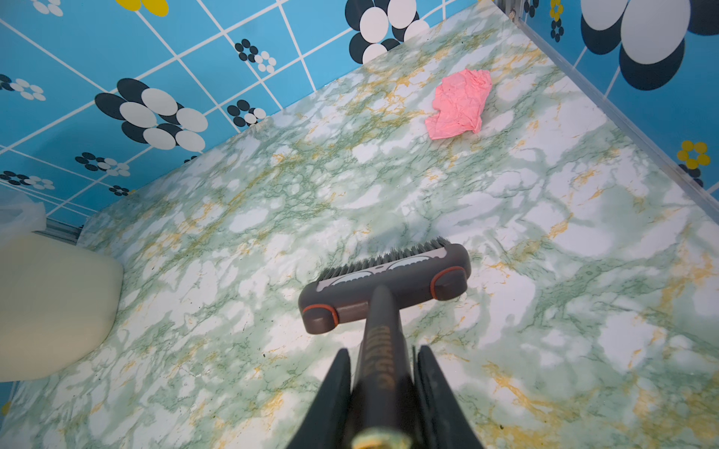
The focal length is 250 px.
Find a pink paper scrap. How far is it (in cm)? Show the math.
Position in the image: (459, 105)
Edge pixels: (449, 137), (468, 69)
Apparent size = √((468 − 449)² + (137 − 69)²) = 71 px
Physical size ≈ 10.1 cm
Depth = focal length × physical size / apparent size = 250 × 10.1 / 71 = 35.6 cm
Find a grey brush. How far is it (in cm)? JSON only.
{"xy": [387, 280], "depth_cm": 16.4}
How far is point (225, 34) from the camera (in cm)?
44.1
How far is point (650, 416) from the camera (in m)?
0.20
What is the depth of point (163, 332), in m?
0.41
